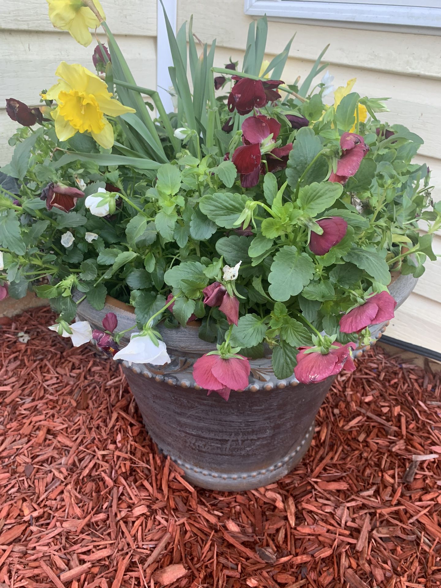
What's the physical length of the dark red pansy flower at (x=323, y=363)? Use a full sentence.
The true length of the dark red pansy flower at (x=323, y=363), not its pixel size, is 2.3 in.
What is the longest measurement of the white pansy at (x=143, y=351)? Use a full sentence.
In the real world, the longest dimension of the white pansy at (x=143, y=351) is about 2.1 in.
depth of the dark red pansy flower at (x=323, y=363)
Use a full sentence.
The dark red pansy flower at (x=323, y=363) has a depth from the camera of 22.7 in.
Compute the depth of the white pansy at (x=143, y=351) in camera coordinates. Use a full sentence.
The range from the camera to the white pansy at (x=143, y=351) is 24.8 in.
Checking: how far is the white pansy at (x=143, y=351) from the dark red pansy flower at (x=323, y=363)? Use a full sentence.
The dark red pansy flower at (x=323, y=363) lies at a distance from the white pansy at (x=143, y=351) of about 7.6 in.
